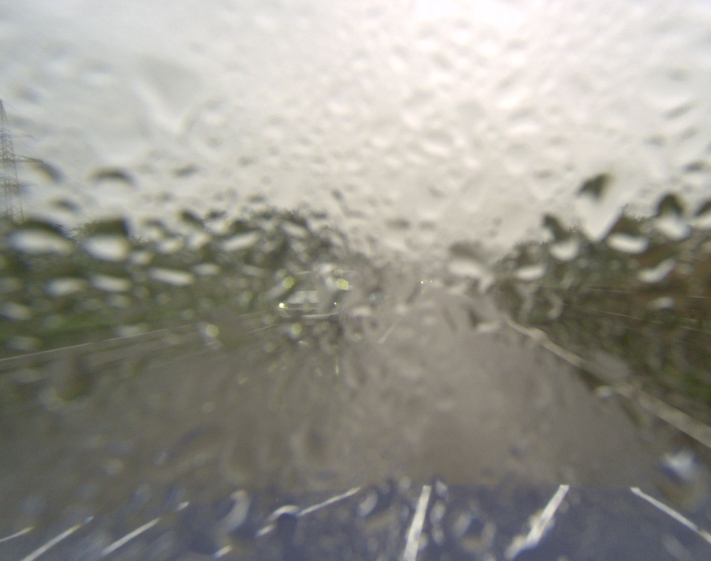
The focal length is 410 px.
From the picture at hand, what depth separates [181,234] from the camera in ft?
142

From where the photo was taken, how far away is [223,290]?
117 feet

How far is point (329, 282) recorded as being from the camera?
14195mm

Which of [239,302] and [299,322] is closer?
[299,322]

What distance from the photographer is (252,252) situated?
161 feet

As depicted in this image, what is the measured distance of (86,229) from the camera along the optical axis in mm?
27991

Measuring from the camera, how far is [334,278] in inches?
539

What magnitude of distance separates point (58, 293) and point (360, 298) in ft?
50.1

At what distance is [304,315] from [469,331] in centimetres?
479

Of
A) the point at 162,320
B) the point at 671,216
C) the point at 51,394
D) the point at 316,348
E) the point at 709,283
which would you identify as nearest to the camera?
the point at 709,283

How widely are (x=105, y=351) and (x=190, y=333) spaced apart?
3.47 meters

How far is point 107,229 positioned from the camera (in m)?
29.0

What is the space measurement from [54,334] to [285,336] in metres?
10.0

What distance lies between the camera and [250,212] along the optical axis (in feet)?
194

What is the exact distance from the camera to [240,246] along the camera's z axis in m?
47.9

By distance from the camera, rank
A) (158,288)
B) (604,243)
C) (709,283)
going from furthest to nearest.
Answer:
(604,243) → (158,288) → (709,283)

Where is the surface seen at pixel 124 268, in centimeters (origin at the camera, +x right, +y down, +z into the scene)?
(-1407, -76, 2875)

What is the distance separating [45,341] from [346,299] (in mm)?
11191

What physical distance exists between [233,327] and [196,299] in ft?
50.2

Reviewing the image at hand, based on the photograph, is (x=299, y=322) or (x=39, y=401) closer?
(x=39, y=401)

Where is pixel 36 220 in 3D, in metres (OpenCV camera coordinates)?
(-16.58, -3.22, 25.30)

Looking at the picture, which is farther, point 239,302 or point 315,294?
point 239,302

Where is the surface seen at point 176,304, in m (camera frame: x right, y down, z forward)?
(-10.96, 1.56, 28.39)
